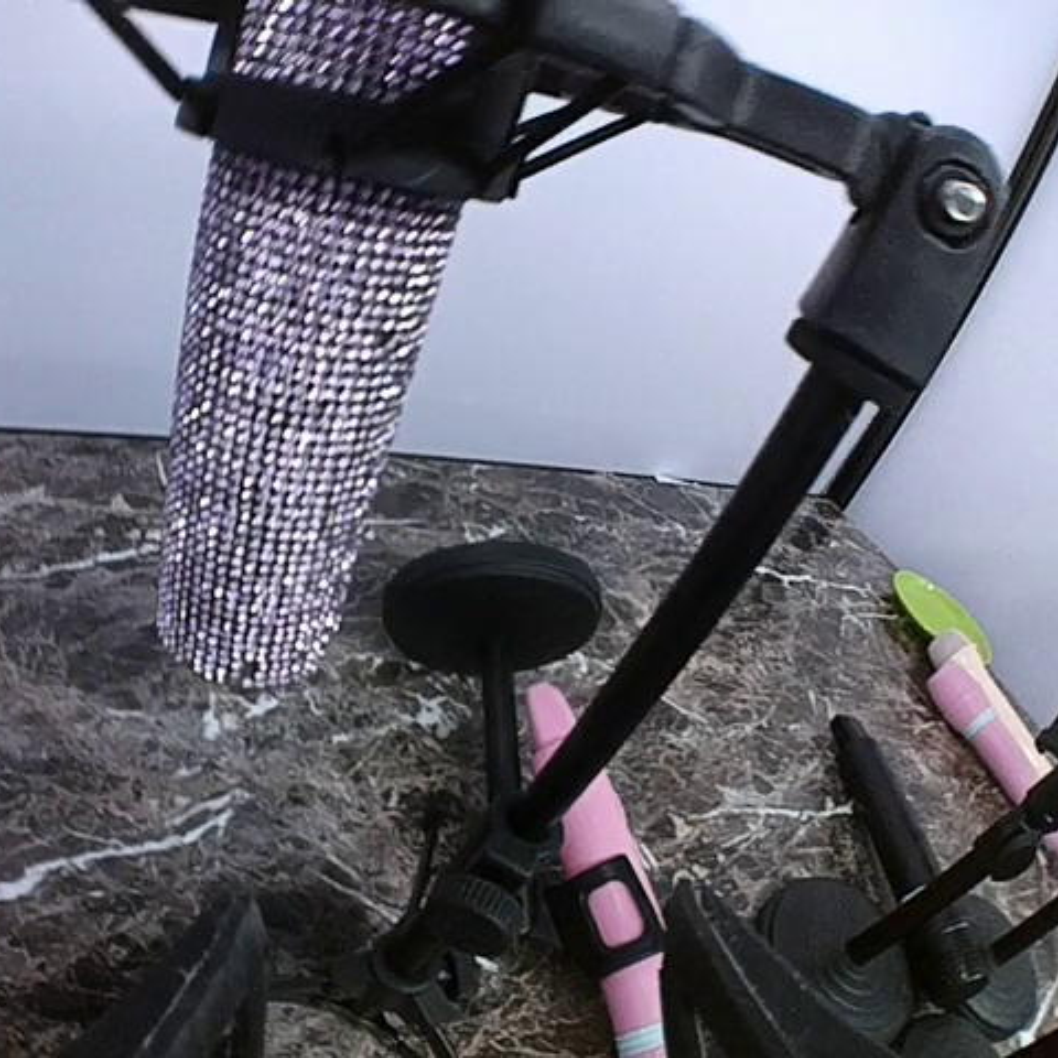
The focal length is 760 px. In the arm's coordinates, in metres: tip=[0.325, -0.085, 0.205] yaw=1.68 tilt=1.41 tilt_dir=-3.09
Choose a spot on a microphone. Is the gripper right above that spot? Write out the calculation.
Microphone: pixel (316, 270)
Spot straight below the gripper: below the image
Gap right in the image ≈ -0.044 m
Gap up in the image ≈ 0.056 m
Image right, in the arm's axes = (cos(yaw), sin(yaw)) = (cos(1.68), sin(1.68)) = (-0.109, 0.994)
Image up, in the arm's axes = (-sin(yaw), cos(yaw)) = (-0.994, -0.109)
Move = gap right · image right + gap up · image up = -0.044 · (-0.109, 0.994) + 0.056 · (-0.994, -0.109) = (-0.051, -0.050) m
New position = tip + move = (0.325, -0.085) + (-0.051, -0.050) = (0.274, -0.135) m
Distance to move = √((-0.051)² + (-0.050)²) = 0.071 m
Lined up (within 0.02 m)? 0.071 ≥ 0.02, so no
